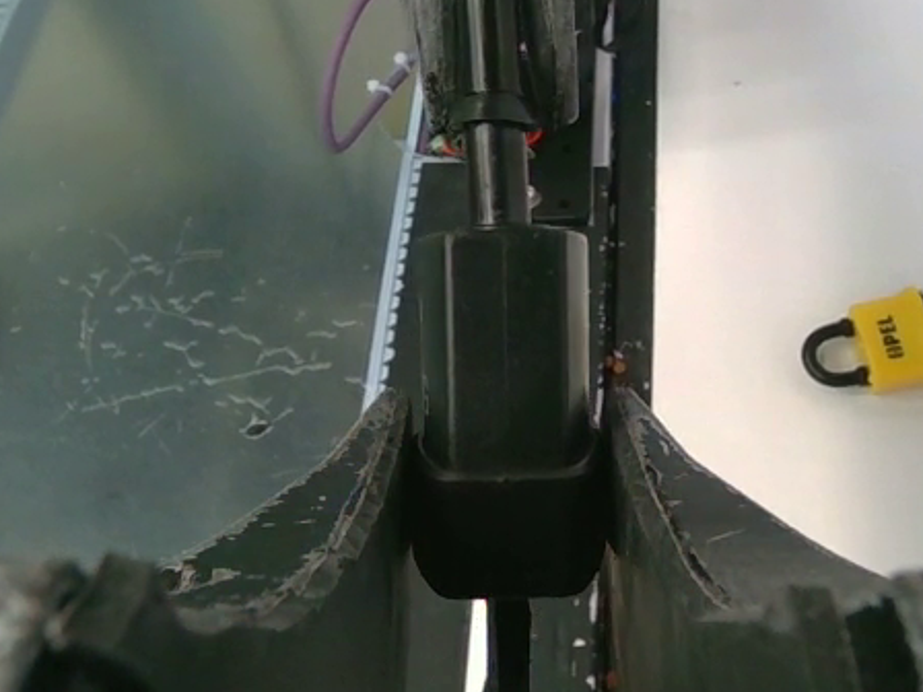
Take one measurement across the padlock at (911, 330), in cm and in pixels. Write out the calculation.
True size ≈ 4.7 cm
Endpoints: (908, 289), (915, 385)
Apparent size = √((915 - 908)² + (385 - 289)²) = 96 px
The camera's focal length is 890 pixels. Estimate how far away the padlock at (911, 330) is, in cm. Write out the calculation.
Distance = focal length × true size / apparent size = 890 × 4.7 / 96 = 43.6 cm
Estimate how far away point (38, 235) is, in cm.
56.9
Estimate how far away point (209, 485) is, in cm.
46.8
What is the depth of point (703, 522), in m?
0.09
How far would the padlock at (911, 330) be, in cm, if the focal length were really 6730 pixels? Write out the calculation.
Distance = focal length × true size / apparent size = 6730 × 4.7 / 96 = 329.5 cm
